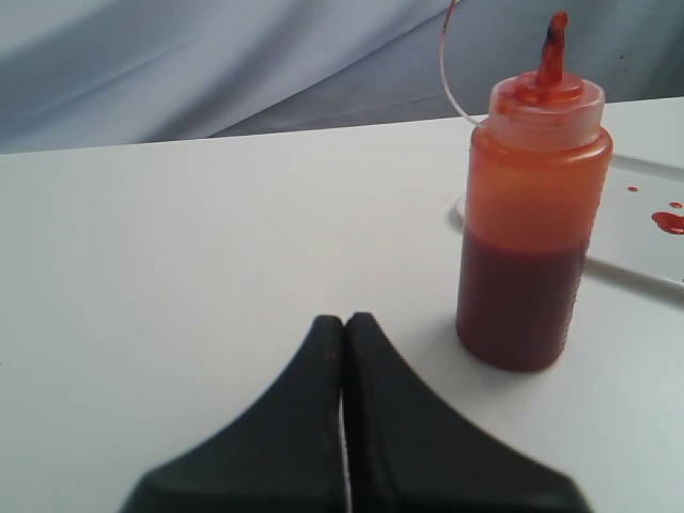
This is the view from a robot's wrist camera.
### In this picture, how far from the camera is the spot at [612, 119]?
0.680 m

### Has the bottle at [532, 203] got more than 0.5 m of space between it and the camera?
no

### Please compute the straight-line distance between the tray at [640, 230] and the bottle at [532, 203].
0.253 m

